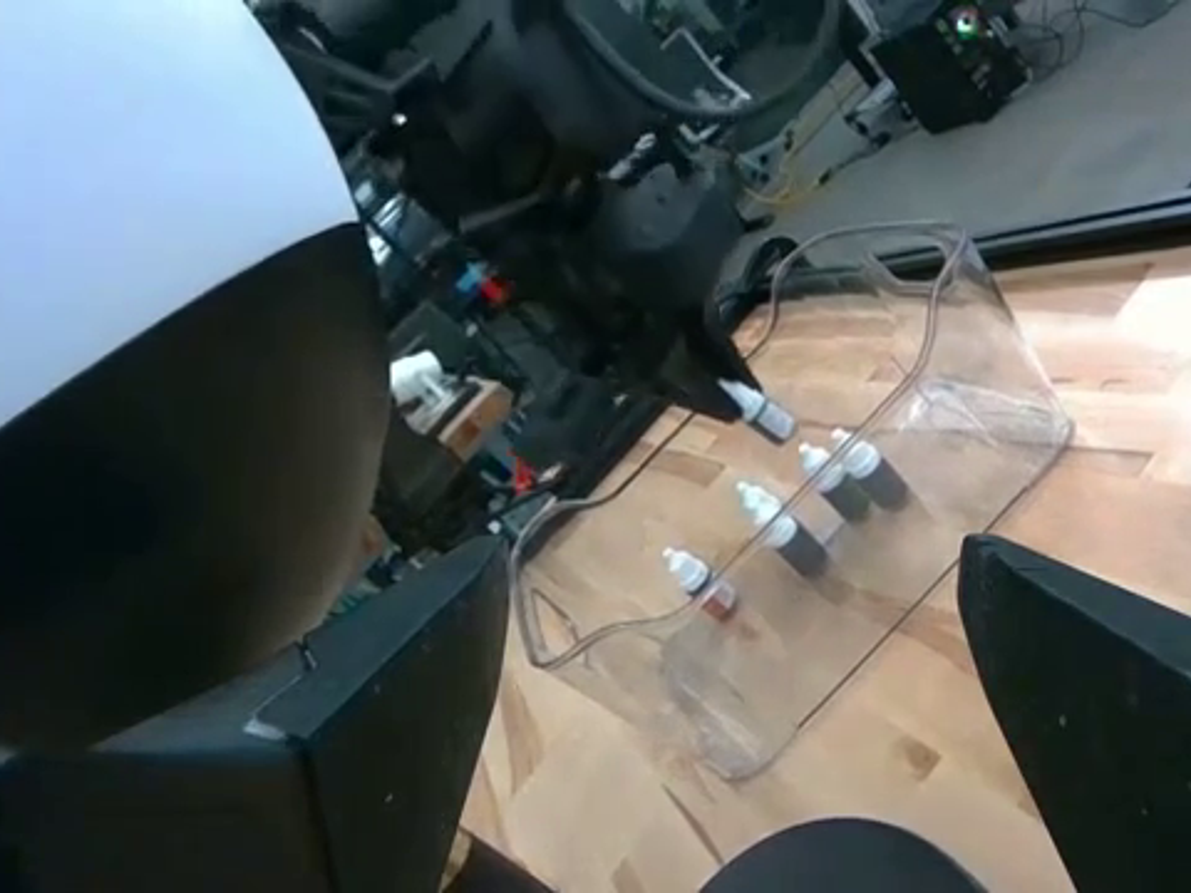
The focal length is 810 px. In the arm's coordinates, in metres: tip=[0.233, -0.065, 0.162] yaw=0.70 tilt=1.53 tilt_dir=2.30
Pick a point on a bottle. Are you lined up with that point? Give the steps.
Bottle: at (842, 492)
Where the gripper would land if lowered vertically: below the picture
Error right in the picture ≈ -0.037 m
Error up in the picture ≈ 0.278 m
Picture right, in the arm's axes = (cos(yaw), sin(yaw)) = (cos(0.70), sin(0.70)) = (0.765, 0.644)
Picture up, in the arm's axes = (-sin(yaw), cos(yaw)) = (-0.644, 0.765)
Move = error right × picture right + error up × picture up = -0.037 × (0.765, 0.644) + 0.278 × (-0.644, 0.765) = (-0.207, 0.189) m
New position = tip + move = (0.233, -0.065) + (-0.207, 0.189) = (0.026, 0.124) m
Distance to move = √((-0.207)² + 0.189²) = 0.280 m
Lined up (within 0.02 m)? 0.280 ≥ 0.02, so no
